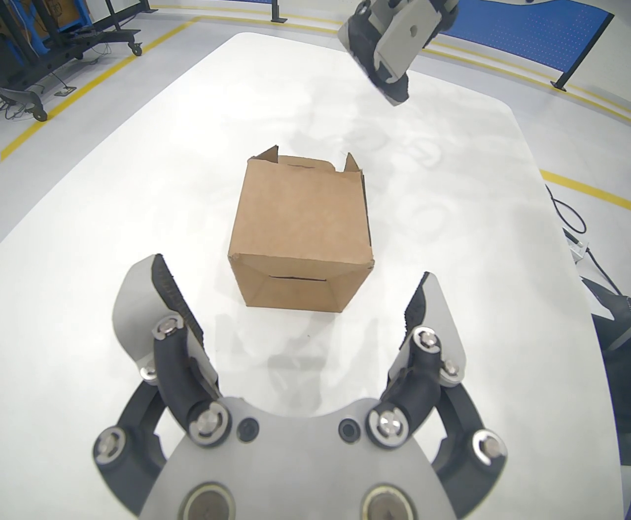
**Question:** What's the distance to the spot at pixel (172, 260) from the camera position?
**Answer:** 21.0 centimeters

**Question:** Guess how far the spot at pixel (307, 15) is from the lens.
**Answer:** 217.7 centimeters

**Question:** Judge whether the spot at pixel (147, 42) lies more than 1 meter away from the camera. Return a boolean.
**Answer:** true

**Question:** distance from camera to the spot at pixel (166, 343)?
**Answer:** 7.3 centimeters

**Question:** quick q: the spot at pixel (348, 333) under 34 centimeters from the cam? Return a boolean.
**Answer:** true

